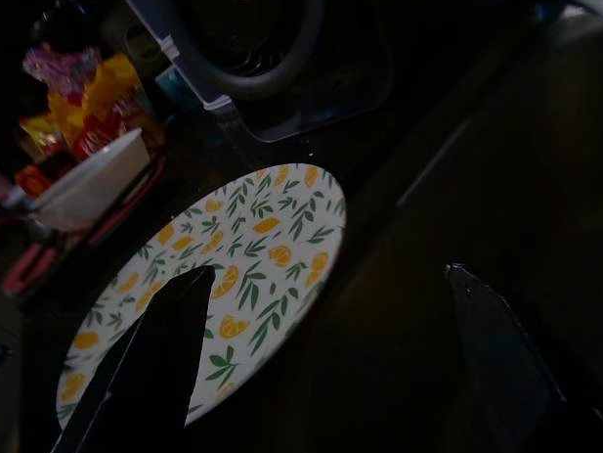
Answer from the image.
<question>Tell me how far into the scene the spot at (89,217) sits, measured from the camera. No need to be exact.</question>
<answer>Approximately 0.41 metres.</answer>
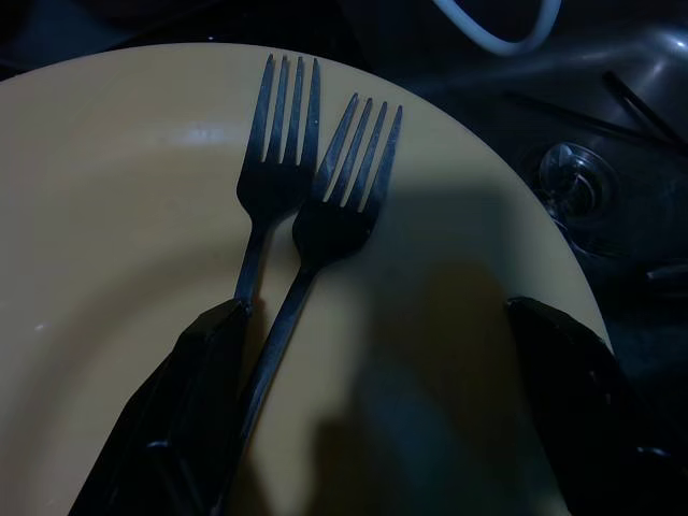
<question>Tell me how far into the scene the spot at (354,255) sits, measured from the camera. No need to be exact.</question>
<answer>Approximately 0.12 metres.</answer>
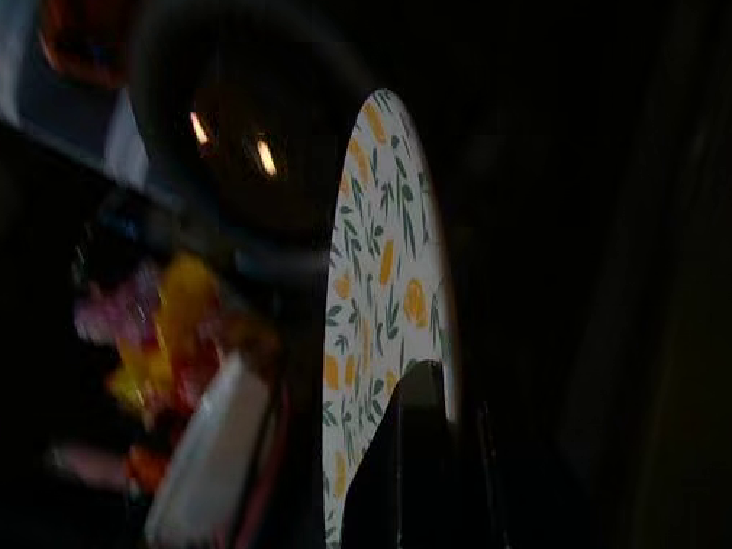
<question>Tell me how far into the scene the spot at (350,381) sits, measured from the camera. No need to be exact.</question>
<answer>Approximately 0.21 metres.</answer>
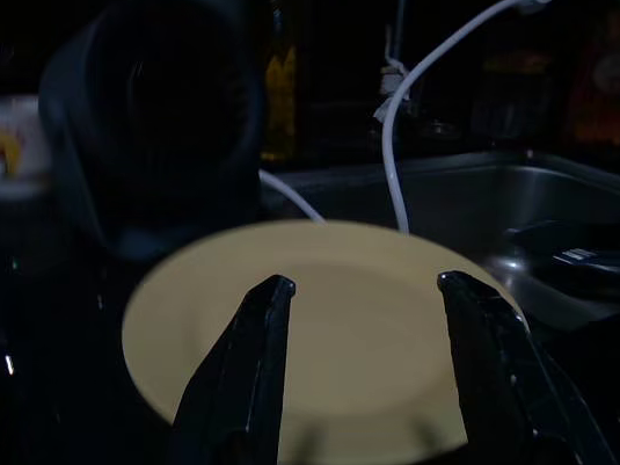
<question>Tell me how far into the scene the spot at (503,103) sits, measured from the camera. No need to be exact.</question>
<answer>Approximately 0.75 metres.</answer>
